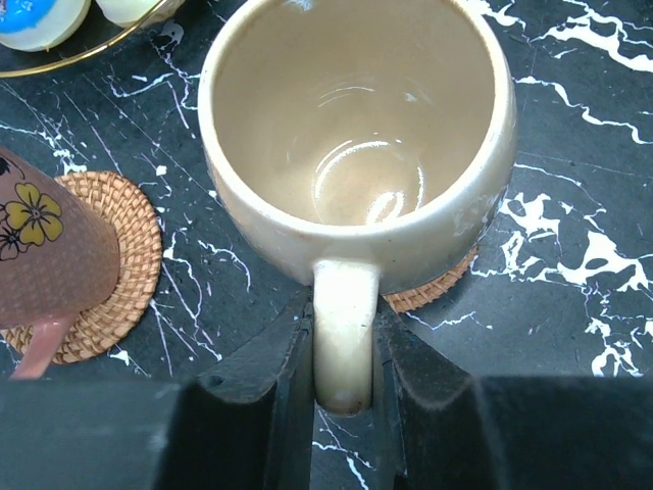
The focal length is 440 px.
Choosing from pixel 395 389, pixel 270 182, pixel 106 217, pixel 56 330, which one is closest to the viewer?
pixel 395 389

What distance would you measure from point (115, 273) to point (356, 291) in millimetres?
163

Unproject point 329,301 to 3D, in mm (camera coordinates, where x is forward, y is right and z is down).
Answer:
(118, 1, 15)

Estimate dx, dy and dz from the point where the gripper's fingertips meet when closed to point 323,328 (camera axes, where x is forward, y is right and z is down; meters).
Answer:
(-0.043, -0.006, 0.001)

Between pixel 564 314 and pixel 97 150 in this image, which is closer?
pixel 564 314

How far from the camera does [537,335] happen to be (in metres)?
0.19

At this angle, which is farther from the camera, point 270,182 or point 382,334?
point 270,182

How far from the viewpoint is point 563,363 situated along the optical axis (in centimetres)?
18.6

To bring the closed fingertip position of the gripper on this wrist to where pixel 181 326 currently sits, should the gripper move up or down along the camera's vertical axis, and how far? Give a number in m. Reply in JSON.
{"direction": "down", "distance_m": 0.022}

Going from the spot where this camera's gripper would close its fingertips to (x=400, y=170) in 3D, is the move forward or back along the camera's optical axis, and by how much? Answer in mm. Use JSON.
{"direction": "forward", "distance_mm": 24}

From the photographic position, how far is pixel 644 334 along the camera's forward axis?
0.18 meters

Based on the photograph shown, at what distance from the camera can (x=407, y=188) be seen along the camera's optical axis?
17.1cm

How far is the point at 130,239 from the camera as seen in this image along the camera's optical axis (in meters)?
0.24

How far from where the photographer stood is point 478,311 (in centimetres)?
19.9

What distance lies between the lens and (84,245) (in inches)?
7.92

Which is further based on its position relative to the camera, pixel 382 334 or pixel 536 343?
pixel 536 343

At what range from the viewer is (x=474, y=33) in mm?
121

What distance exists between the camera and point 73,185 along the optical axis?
25.8 cm

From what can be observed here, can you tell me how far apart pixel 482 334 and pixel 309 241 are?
0.383 feet

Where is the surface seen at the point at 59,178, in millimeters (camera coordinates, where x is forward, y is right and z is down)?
(261, -153, -38)

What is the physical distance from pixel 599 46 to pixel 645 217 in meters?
0.09

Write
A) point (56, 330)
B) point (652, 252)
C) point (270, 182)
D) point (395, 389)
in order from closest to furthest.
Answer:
point (395, 389)
point (270, 182)
point (652, 252)
point (56, 330)

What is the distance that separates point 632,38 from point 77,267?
0.29 metres

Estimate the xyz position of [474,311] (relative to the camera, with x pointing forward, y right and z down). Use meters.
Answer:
(0.199, 0.069, 0.031)

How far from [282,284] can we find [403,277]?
0.11m

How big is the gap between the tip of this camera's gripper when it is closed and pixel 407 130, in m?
0.07

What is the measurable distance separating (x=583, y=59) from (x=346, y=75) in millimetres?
138
